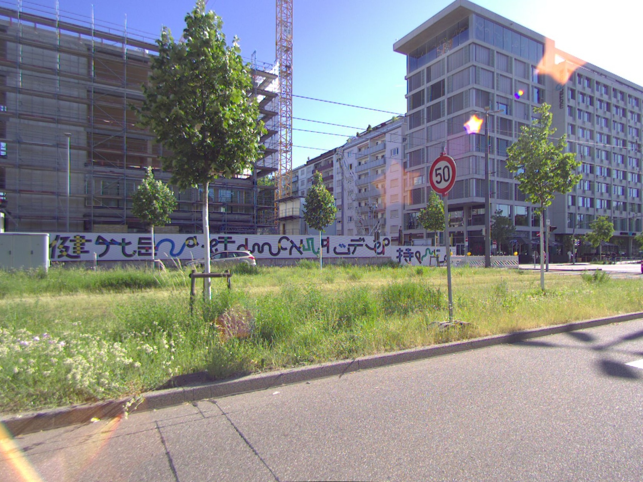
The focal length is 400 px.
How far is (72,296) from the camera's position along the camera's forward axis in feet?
39.5

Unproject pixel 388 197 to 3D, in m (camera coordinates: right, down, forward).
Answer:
(13.39, -8.29, 78.45)

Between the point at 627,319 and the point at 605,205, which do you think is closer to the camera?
the point at 627,319

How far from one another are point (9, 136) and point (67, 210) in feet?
23.5

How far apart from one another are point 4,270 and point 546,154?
2332 cm

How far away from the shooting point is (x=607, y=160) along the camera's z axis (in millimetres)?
69862

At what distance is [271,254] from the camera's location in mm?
35789

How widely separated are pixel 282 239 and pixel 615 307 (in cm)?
2940

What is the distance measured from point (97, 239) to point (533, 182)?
3036 centimetres

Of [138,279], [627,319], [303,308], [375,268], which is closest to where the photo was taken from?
[303,308]

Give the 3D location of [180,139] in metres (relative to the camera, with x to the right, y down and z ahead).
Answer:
(-2.38, -1.65, 6.80)

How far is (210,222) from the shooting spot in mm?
42122

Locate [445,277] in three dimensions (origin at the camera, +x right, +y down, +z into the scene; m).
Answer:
(5.49, 1.56, 17.36)

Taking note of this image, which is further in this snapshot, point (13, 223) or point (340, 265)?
point (13, 223)

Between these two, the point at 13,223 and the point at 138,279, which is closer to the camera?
the point at 138,279

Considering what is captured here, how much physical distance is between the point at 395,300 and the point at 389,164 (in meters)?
71.3

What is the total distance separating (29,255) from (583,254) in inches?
2654

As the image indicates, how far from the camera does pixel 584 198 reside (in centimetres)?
6614

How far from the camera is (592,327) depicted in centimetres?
700

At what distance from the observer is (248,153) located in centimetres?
710

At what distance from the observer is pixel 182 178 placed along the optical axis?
22.7 ft

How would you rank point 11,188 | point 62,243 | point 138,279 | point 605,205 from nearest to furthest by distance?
point 138,279, point 62,243, point 11,188, point 605,205

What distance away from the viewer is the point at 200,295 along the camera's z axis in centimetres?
702
